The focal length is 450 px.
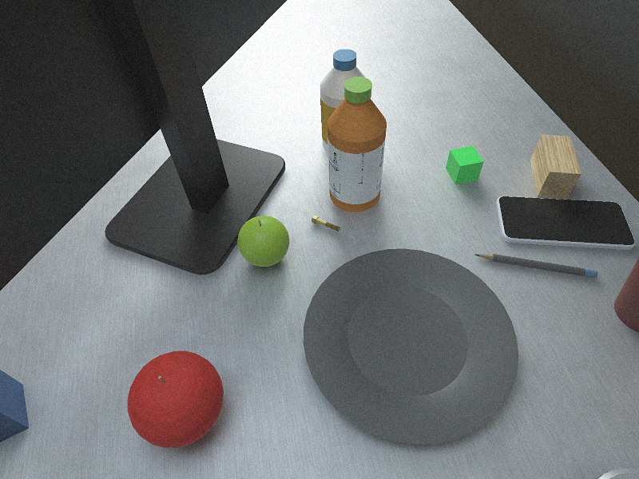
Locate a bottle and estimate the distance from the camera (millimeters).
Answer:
(356, 148), 502 millimeters

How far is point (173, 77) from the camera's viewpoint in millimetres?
445

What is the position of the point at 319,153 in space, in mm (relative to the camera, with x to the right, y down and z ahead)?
(-1, -126, 659)

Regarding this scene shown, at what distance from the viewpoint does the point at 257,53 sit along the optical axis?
84.1 centimetres

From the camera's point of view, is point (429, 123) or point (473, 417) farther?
point (429, 123)

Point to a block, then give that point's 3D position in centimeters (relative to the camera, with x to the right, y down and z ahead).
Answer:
(554, 167), at (29.3, -9.0, 55.8)

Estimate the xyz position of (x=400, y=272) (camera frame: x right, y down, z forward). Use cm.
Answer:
(9.3, 3.8, 51.2)

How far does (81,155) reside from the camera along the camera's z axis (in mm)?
400

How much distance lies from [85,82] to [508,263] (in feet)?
1.547

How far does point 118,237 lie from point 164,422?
278 millimetres

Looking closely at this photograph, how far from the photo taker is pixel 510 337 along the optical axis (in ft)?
1.487

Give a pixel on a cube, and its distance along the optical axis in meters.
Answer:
(464,164), 0.584 meters

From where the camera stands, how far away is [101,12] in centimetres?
37.7

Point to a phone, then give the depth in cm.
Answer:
(564, 223), 54.9 cm

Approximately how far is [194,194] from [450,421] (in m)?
0.383

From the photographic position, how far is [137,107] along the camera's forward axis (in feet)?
1.469

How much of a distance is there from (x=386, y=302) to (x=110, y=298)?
31.6 cm

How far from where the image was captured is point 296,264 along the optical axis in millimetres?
537

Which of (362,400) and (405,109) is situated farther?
(405,109)

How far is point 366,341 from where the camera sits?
467mm

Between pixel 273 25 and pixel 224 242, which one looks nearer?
pixel 224 242
